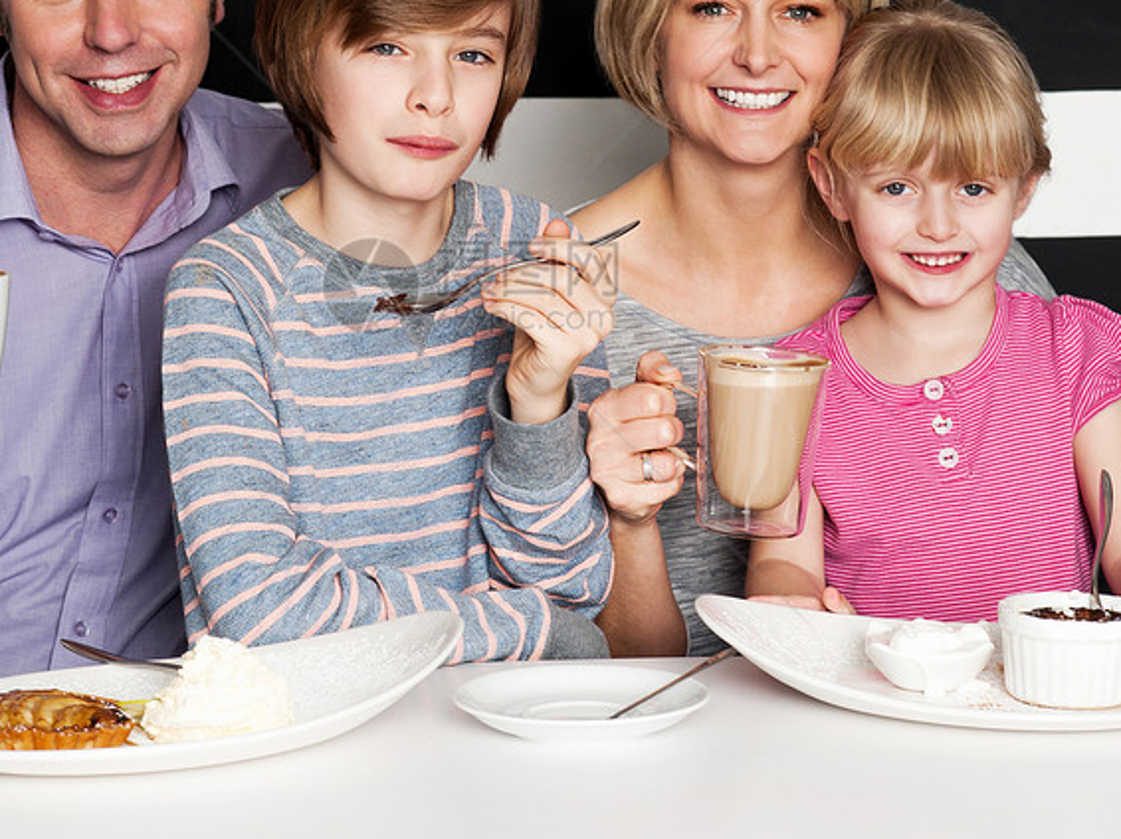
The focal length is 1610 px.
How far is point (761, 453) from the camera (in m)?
1.451
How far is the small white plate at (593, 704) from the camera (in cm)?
129.5
